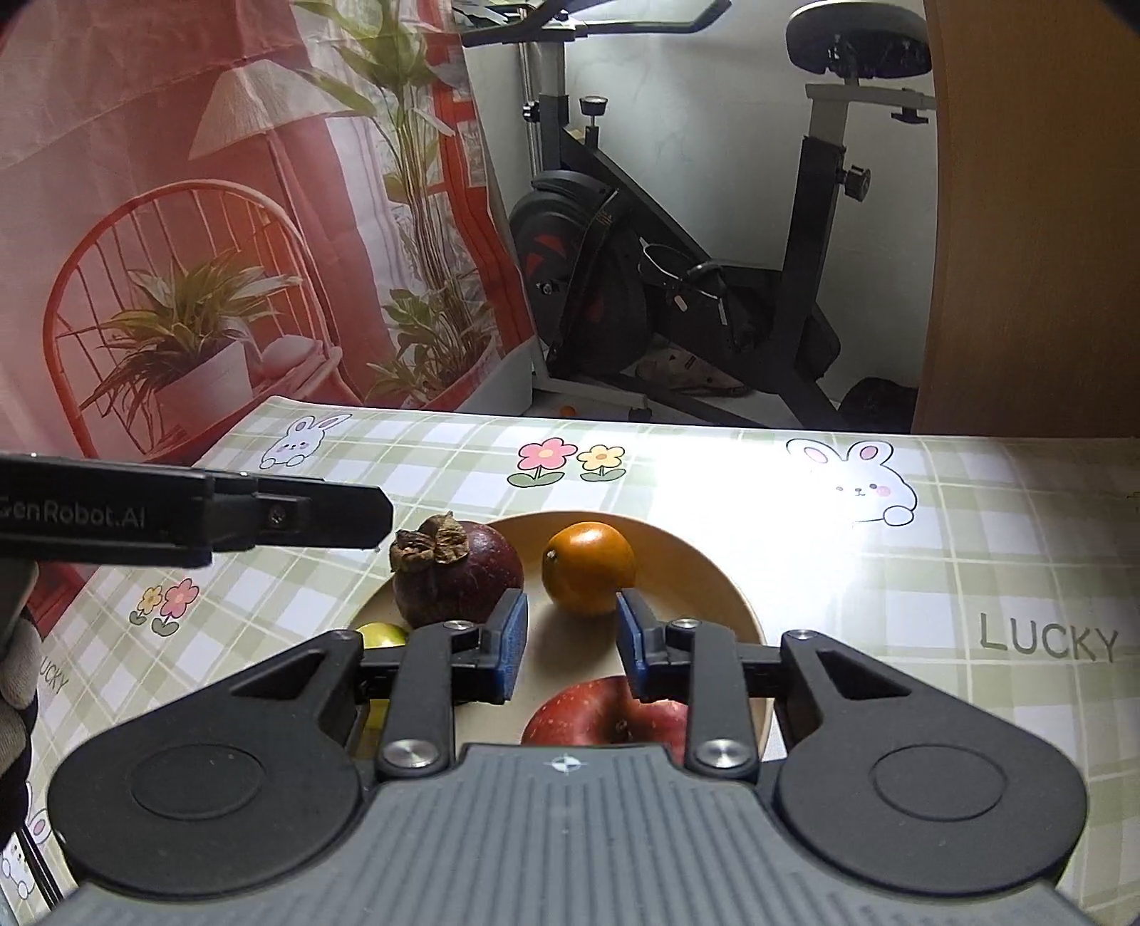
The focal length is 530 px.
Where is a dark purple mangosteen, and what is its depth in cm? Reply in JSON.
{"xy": [459, 578], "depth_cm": 21.8}
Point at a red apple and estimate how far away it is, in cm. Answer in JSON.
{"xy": [606, 716], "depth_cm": 14.7}
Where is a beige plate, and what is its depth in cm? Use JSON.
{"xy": [726, 598], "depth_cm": 21.1}
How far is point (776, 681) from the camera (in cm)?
8.5
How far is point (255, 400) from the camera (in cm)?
63.5
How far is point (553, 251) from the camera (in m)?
1.131
